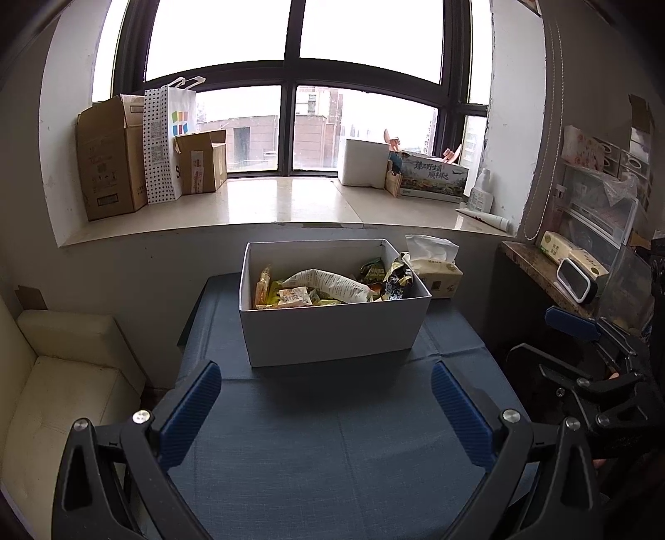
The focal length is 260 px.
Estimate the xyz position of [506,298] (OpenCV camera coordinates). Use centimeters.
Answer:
(70.1, 4.1, 82.9)

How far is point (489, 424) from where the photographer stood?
0.207ft

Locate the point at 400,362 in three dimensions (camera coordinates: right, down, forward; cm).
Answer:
(12.6, 12.9, 41.7)

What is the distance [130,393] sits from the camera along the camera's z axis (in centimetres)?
63.1

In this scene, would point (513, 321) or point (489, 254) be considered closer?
point (489, 254)

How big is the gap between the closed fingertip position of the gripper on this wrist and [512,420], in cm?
9.4

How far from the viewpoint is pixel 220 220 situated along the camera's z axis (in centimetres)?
55.0

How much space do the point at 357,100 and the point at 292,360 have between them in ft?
3.415

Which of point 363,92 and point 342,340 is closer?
point 342,340

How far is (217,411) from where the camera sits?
1.024 feet

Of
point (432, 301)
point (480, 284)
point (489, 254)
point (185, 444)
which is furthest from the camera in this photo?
point (480, 284)

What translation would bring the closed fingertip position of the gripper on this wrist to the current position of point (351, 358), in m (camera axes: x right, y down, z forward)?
(0.040, 0.085, 0.289)

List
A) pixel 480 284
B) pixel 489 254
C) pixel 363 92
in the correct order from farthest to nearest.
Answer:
pixel 363 92 > pixel 480 284 > pixel 489 254

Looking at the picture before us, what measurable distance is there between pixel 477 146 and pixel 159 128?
1187mm

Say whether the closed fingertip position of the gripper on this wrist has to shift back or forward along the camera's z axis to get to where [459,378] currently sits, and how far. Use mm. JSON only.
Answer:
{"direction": "back", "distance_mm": 40}

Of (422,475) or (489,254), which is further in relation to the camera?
(489,254)

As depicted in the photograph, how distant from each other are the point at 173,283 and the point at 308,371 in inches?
17.41

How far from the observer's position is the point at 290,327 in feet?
1.141

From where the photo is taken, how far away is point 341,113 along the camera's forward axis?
0.894 meters

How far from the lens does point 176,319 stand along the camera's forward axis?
64.7 cm

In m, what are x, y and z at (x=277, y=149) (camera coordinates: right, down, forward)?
(-0.212, -0.579, 0.944)

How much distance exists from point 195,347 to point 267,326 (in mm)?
176

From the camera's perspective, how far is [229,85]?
71.7 centimetres

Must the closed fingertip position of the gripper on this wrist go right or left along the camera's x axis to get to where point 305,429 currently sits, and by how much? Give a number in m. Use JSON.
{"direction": "left", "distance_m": 0.030}

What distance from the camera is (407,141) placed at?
1.000m

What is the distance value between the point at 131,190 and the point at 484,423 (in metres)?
0.898

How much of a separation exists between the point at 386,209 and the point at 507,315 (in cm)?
72.3
